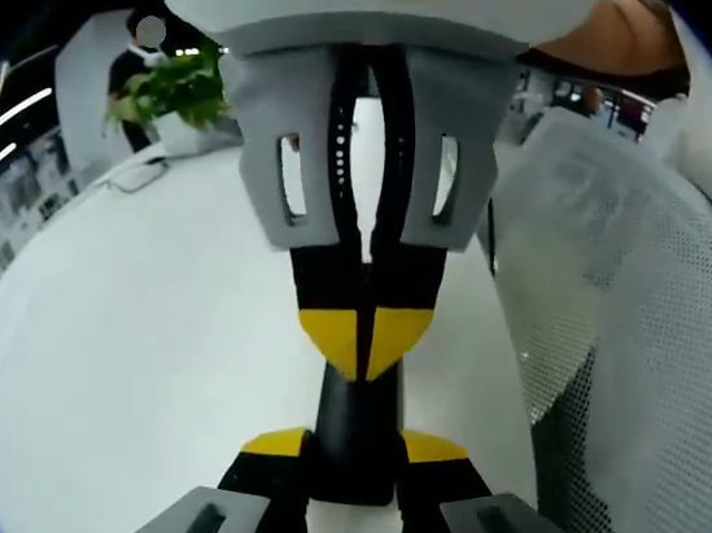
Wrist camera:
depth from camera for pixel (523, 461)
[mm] 98
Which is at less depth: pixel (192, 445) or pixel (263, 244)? pixel (192, 445)
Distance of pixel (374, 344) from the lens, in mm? 97
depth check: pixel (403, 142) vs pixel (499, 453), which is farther pixel (499, 453)
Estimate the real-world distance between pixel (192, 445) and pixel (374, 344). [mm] 117
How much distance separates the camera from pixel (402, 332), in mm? 95
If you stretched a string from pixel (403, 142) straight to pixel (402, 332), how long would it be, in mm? 63
